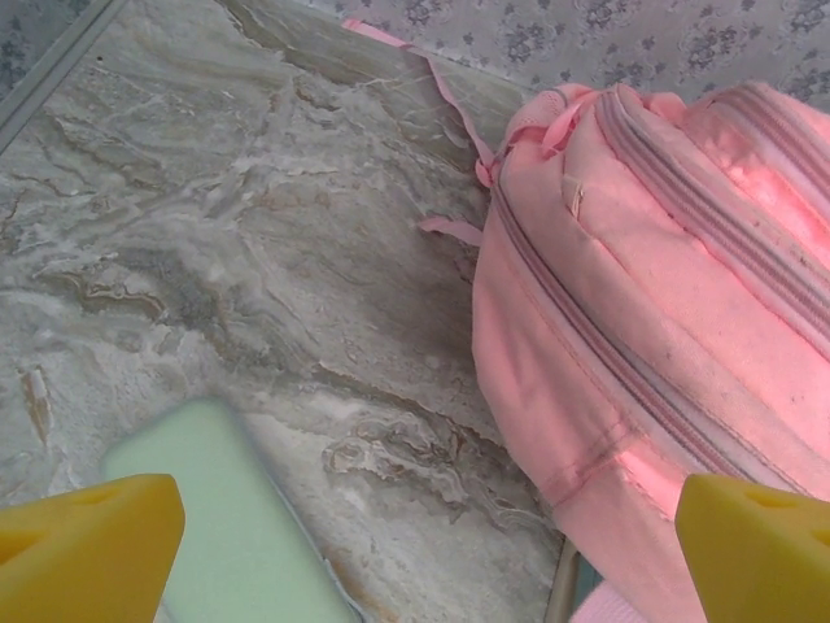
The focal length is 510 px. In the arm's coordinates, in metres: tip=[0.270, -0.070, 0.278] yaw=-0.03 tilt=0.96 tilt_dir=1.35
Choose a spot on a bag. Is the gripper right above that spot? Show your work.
Bag: at (589, 362)
Spot straight below the gripper: (323, 557)
Offset right in the image ≈ 0.086 m
Offset up in the image ≈ 0.065 m
Image right, in the arm's axes = (cos(yaw), sin(yaw)) = (cos(-0.03), sin(-0.03)) = (1.000, -0.030)
Image up, in the arm's axes = (-sin(yaw), cos(yaw)) = (0.030, 1.000)
Move = offset right · image right + offset up · image up = 0.086 · (1.000, -0.030) + 0.065 · (0.030, 1.000) = (0.088, 0.062) m
Target = tip + move = (0.270, -0.070) + (0.088, 0.062) = (0.358, -0.008) m
Length of the move = √(0.088² + 0.062²) = 0.108 m
Lined up (within 0.02 m)? 0.108 ≥ 0.02, so no
